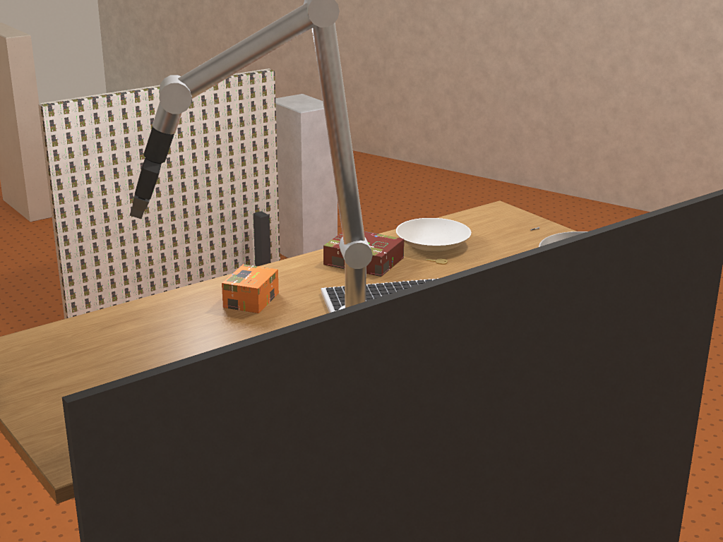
larger camera distance the box at column 250, row 288 or the bowl at column 433, row 233: The bowl
the surface at column 407, row 233 distance from lens: 261 cm
camera depth of the surface at column 666, row 399: 239 cm
camera-to-surface at column 208, row 81 distance: 188 cm
the surface at column 337, row 293 distance from viewpoint: 228 cm
sensor-to-surface at column 340, row 214 distance: 206 cm
the surface at column 357, row 238 camera range: 207 cm
